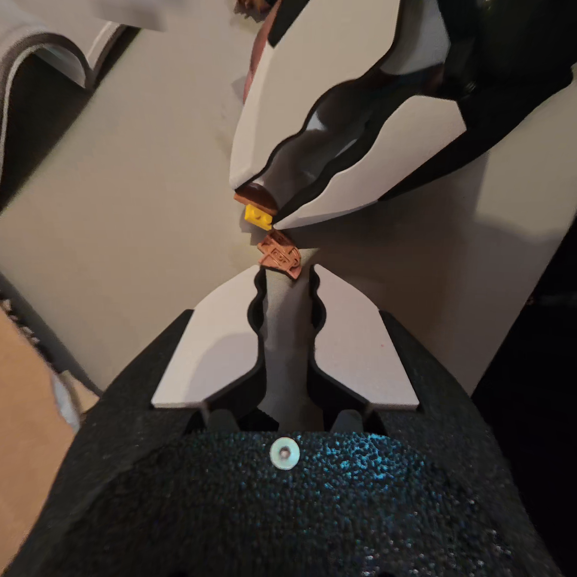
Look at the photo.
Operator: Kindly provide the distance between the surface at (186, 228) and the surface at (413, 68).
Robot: 14.0 cm
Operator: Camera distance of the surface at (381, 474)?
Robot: 4.6 cm
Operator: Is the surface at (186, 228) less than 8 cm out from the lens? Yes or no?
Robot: no
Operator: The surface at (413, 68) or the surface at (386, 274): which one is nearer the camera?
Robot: the surface at (413, 68)
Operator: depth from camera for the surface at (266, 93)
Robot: 8.8 cm
